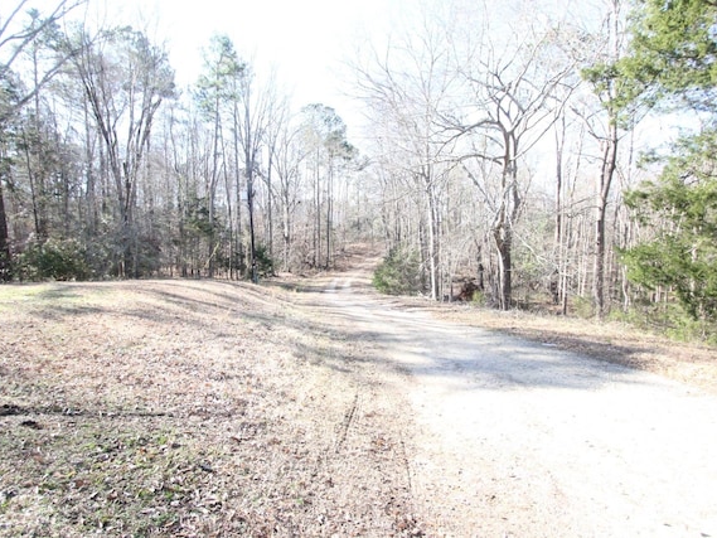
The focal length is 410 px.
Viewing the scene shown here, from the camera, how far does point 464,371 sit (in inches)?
258

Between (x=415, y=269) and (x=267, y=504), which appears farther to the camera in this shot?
(x=415, y=269)

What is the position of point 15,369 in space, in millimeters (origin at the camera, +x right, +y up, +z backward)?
(-3459, -1018, -4163)

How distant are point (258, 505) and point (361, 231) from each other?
58.3 metres

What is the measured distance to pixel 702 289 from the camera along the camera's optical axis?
8.24 m

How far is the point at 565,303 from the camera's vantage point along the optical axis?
70.1ft

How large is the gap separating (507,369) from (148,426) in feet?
16.8

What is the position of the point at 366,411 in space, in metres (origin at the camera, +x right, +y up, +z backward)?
(0.10, -1.80, -5.13)

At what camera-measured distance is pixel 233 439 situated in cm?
391

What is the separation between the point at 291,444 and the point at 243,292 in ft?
36.3

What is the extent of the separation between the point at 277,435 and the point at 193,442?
844 millimetres

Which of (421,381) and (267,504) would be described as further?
(421,381)

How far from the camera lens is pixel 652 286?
9.06 metres

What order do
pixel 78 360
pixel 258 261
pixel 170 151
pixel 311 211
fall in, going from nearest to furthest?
1. pixel 78 360
2. pixel 258 261
3. pixel 170 151
4. pixel 311 211

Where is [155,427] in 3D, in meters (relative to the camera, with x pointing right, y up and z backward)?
(-1.85, -1.45, -3.73)

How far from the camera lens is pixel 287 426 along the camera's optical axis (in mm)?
4421

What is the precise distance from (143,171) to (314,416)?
30.8 m

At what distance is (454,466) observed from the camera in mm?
3770

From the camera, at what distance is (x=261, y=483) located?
10.8 feet

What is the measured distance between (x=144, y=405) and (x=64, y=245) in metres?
14.6

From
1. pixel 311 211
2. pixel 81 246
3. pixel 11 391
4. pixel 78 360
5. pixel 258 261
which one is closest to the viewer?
pixel 11 391

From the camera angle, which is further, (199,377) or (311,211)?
(311,211)

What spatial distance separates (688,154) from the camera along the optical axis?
9164mm
